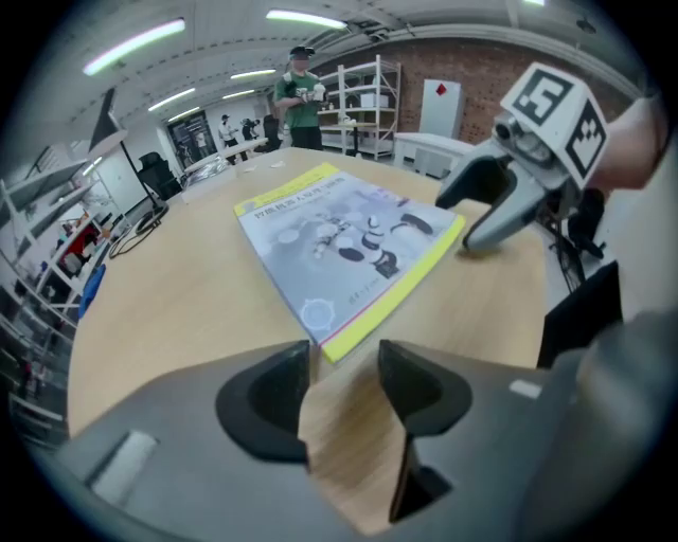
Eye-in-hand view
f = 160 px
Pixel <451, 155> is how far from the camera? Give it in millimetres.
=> Looks like 751 millimetres.
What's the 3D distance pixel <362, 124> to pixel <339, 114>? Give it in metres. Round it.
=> 0.73 metres
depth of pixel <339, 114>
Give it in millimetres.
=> 2525 millimetres or so.
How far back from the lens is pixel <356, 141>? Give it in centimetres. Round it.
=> Approximately 255 centimetres.
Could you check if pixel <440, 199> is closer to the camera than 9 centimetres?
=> no
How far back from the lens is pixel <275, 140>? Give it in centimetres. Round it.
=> About 293 centimetres.
